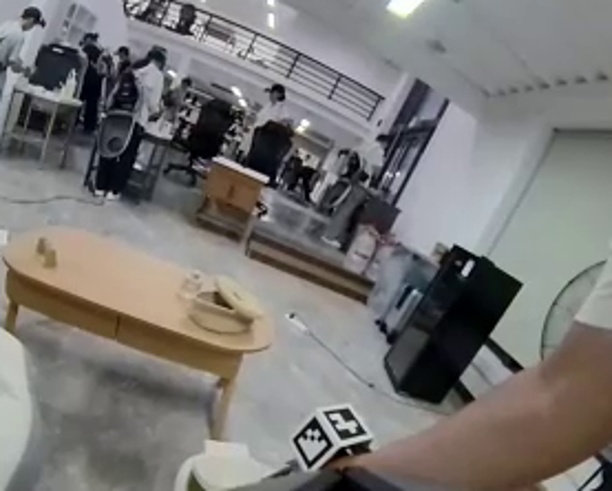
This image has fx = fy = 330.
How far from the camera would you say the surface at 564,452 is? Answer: approx. 22 centimeters
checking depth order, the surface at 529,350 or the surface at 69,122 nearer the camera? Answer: the surface at 529,350
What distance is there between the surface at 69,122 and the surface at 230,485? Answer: approx. 437 centimeters
